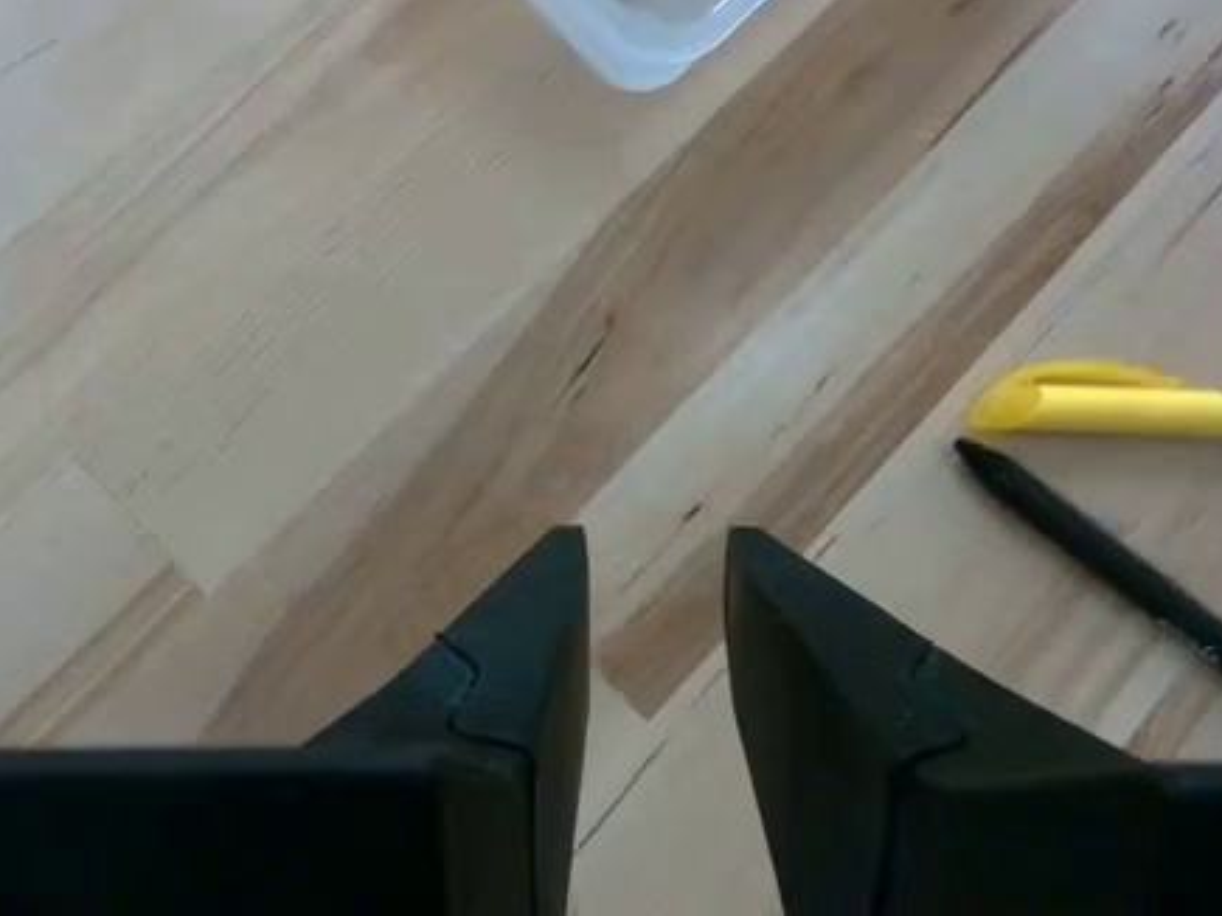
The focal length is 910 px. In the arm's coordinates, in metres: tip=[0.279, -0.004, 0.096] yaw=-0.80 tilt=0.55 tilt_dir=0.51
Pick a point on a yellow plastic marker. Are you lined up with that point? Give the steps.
Yellow plastic marker: pixel (1074, 397)
Going straight down, the gripper lands at: (565, 581)
Gap right in the picture ≈ 0.118 m
Gap up in the picture ≈ 0.041 m
Picture right, in the arm's axes = (cos(yaw), sin(yaw)) = (cos(-0.80), sin(-0.80)) = (0.697, -0.717)
Picture up, in the arm's axes = (-sin(yaw), cos(yaw)) = (0.717, 0.697)
Move = gap right * picture right + gap up * picture up = 0.118 * (0.697, -0.717) + 0.041 * (0.717, 0.697) = (0.112, -0.056) m
Goal = tip + move = (0.279, -0.004) + (0.112, -0.056) = (0.391, -0.060) m
Length of the move = sqrt(0.112^2 + (-0.056)^2) = 0.125 m
Lined up (within 0.02 m)? 0.125 >= 0.02, so no
